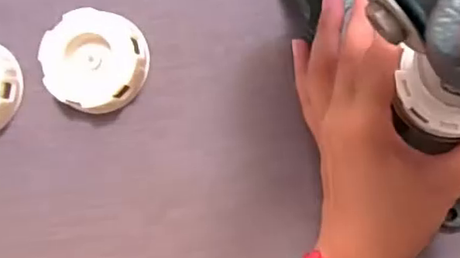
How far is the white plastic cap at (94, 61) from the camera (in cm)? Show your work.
Opposite edges: (37, 59), (150, 59)
True size ≈ 7.0 cm
Size in pixels = 150 - 37 = 113 px
Focal length ≈ 600 px
Depth = focal length × true size / size in pixels = 600 × 7.0 / 113 = 37.2 cm
